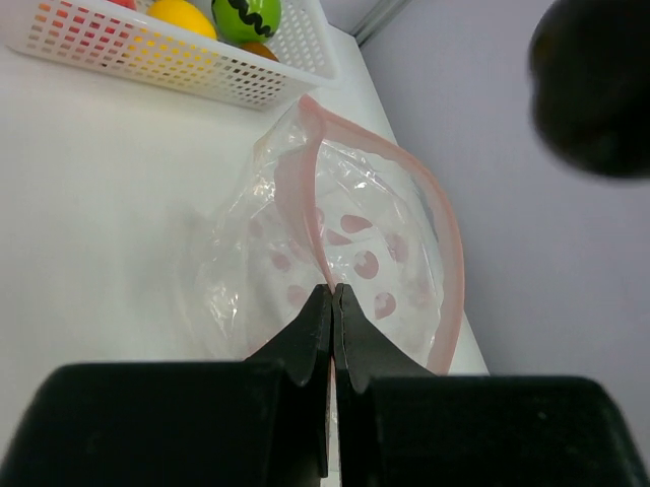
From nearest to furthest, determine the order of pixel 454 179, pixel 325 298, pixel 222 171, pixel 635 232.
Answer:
pixel 325 298 → pixel 222 171 → pixel 635 232 → pixel 454 179

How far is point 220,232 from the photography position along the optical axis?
387 millimetres

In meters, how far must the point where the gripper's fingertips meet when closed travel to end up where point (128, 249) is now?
0.240

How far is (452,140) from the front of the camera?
2.246 ft

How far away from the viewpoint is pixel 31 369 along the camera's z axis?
251 mm

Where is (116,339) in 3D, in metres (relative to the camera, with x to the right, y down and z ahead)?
(-0.158, 0.070, 0.290)

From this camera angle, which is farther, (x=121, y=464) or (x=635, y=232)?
(x=635, y=232)

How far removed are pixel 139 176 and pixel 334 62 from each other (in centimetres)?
25.8

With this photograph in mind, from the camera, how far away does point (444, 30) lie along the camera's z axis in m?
0.691

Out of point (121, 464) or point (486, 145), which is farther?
point (486, 145)

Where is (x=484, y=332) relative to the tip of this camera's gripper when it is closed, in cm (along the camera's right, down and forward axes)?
(25.3, 12.6, 50.1)

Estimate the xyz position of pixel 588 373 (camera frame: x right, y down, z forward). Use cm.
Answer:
(36.3, 18.2, 55.1)

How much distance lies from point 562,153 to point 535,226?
550 mm

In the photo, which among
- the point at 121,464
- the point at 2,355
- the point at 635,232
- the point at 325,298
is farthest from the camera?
the point at 635,232

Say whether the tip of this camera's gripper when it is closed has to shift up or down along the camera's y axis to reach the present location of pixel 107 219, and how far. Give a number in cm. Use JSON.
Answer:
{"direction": "up", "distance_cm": 3.9}

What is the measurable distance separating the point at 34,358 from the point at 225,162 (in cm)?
25.2

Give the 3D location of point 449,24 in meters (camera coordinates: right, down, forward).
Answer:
(0.207, -0.382, 0.685)

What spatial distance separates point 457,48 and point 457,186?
237 millimetres

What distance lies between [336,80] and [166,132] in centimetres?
19.5

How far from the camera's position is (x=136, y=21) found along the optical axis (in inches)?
11.36

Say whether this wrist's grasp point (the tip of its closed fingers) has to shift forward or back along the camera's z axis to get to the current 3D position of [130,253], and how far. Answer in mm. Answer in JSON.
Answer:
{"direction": "forward", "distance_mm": 173}

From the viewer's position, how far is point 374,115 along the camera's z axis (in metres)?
0.705

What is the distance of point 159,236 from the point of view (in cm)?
34.5

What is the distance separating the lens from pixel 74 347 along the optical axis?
0.271m

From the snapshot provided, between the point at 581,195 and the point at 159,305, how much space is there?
55.7 centimetres

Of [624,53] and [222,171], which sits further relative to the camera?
[222,171]

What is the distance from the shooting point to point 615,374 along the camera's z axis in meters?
0.529
